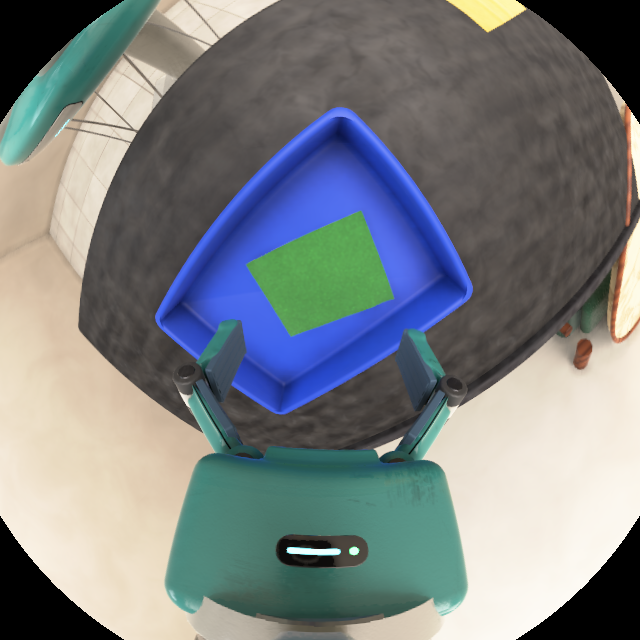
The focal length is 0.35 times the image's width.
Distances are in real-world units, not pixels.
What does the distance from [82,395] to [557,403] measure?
245.6cm

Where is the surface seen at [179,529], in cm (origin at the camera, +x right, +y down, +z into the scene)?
(-3.2, 4.8, 2.8)

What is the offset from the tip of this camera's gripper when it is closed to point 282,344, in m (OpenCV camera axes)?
(-0.052, 0.021, 0.165)

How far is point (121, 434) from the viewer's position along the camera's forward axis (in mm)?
847

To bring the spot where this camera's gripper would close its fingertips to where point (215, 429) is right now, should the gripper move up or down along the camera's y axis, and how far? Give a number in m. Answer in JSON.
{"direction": "down", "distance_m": 0.028}

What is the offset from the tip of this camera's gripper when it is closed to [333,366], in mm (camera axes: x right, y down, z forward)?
(16, 47, 150)

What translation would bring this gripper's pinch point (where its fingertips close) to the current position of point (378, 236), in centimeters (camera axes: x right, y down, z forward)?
(6.1, -10.1, 8.7)

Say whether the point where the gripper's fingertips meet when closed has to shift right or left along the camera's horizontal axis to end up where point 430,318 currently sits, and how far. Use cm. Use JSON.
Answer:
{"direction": "right", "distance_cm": 11.4}

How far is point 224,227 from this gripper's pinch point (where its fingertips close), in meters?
0.134

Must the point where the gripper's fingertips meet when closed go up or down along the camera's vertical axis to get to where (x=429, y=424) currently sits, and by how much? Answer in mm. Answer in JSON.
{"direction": "down", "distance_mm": 27}

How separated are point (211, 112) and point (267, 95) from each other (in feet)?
0.211

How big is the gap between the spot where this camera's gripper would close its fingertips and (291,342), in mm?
168

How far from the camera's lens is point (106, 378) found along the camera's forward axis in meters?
0.948

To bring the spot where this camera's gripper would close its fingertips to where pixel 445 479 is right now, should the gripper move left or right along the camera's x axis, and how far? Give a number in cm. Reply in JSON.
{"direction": "right", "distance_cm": 3.2}

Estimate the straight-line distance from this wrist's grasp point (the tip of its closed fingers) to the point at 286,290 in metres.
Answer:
0.137

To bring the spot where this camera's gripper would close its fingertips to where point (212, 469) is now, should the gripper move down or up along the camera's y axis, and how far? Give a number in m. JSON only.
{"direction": "down", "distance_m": 0.025}

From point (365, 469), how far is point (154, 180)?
0.329m

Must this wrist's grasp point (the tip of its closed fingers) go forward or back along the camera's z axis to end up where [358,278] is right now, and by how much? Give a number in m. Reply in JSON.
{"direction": "forward", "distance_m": 0.113}

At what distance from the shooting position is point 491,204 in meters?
0.194

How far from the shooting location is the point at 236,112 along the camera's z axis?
0.154 m
